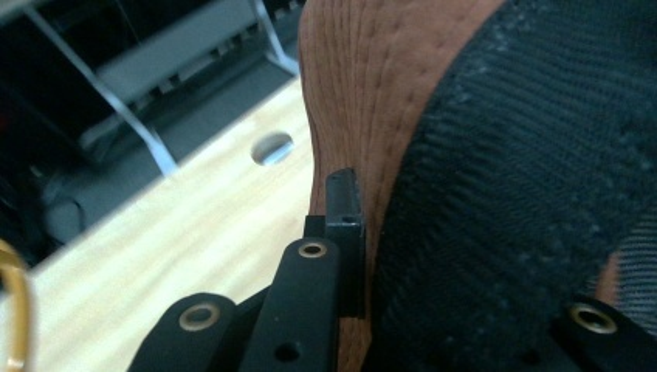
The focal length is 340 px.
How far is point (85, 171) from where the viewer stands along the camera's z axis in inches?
62.50

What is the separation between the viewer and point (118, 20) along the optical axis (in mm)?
1345

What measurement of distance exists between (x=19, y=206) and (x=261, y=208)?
5.465ft

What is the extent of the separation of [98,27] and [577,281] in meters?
1.678

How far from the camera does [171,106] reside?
5.864 ft

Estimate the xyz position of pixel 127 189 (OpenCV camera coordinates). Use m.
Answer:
(-0.875, 0.015, 1.458)

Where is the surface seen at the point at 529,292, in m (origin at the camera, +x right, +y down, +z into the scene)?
(0.032, 0.017, 0.053)

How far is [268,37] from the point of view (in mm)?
1620

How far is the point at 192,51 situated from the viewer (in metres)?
1.489

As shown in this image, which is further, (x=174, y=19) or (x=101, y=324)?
(x=174, y=19)

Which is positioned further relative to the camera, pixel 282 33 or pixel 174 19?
pixel 282 33

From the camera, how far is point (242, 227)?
32.5 cm

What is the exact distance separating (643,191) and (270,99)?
43.1 centimetres

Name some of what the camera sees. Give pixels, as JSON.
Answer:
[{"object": "brown brim", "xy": [347, 93]}]

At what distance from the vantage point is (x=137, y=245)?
1.153ft

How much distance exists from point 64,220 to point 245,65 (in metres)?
1.135

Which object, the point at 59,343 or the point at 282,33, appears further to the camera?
the point at 282,33

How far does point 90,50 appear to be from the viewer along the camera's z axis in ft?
4.249
